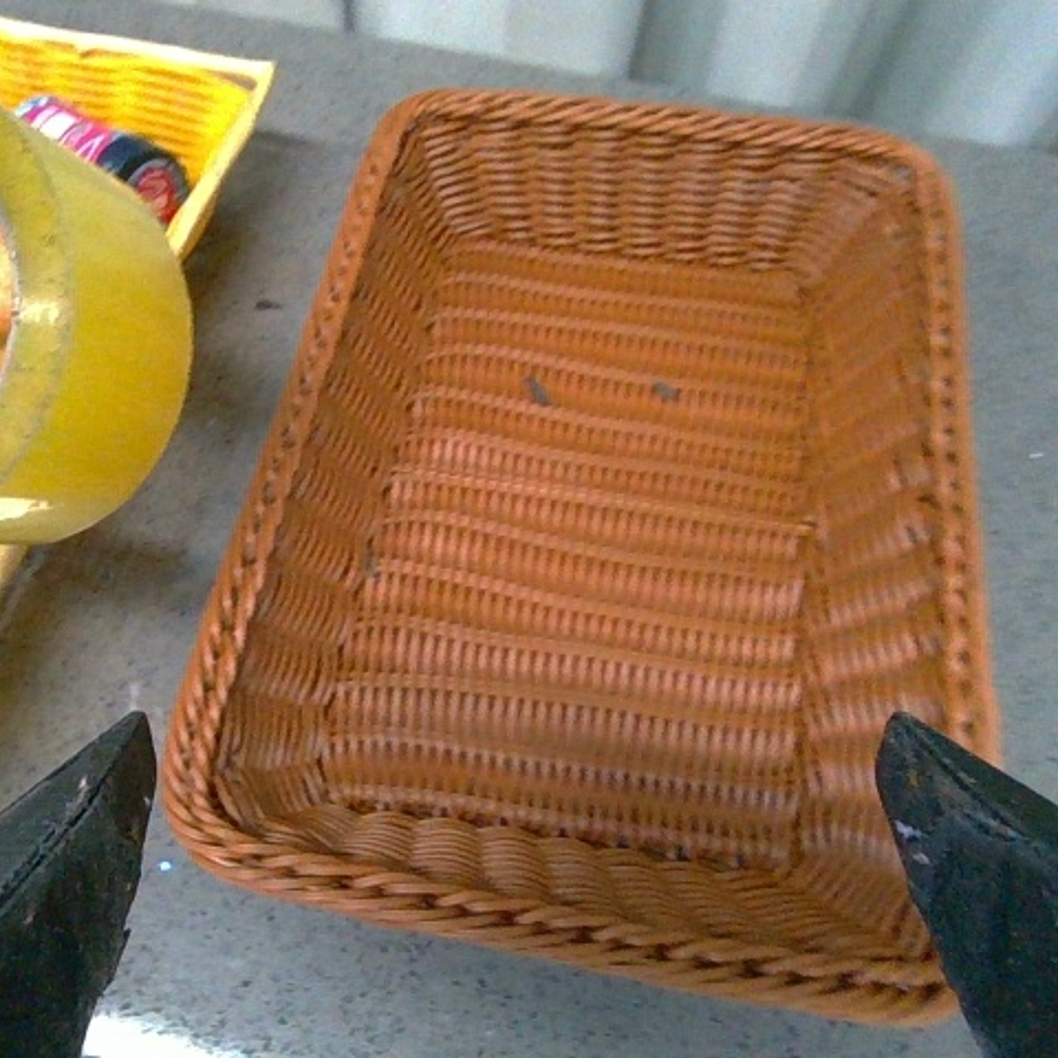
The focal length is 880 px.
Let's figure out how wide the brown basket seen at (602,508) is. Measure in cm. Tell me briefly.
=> Maybe 24.3 centimetres.
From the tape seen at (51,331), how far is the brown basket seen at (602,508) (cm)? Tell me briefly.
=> roughly 22.7 centimetres
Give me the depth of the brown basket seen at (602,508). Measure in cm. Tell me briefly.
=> About 35.4 centimetres.
